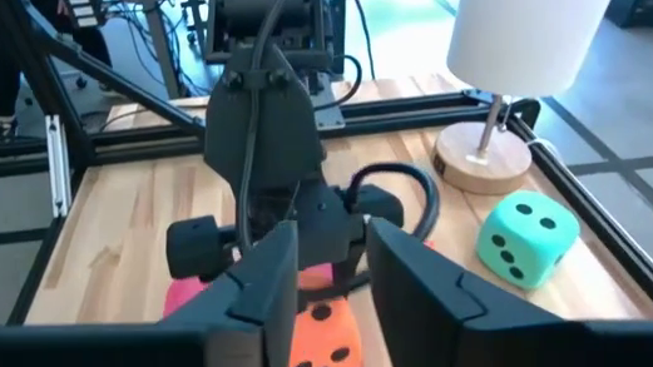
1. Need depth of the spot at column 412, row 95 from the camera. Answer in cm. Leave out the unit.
80.7
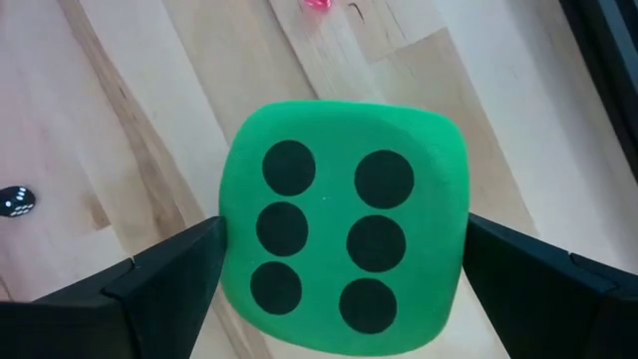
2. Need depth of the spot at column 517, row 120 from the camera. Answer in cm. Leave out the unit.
16.5
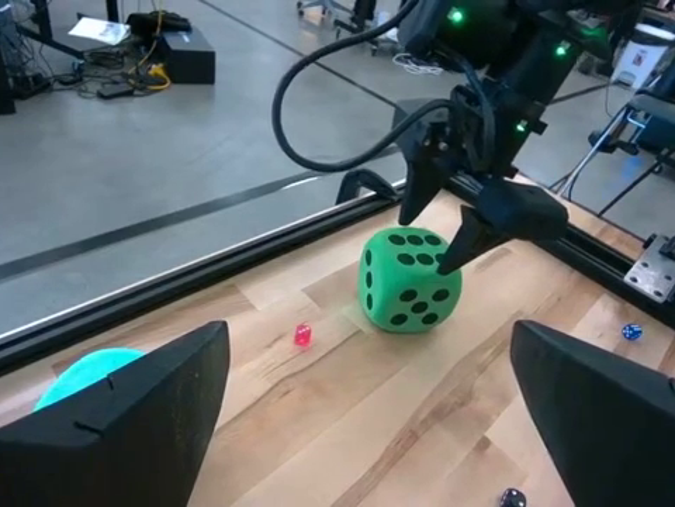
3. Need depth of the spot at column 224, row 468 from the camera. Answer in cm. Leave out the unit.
32.0
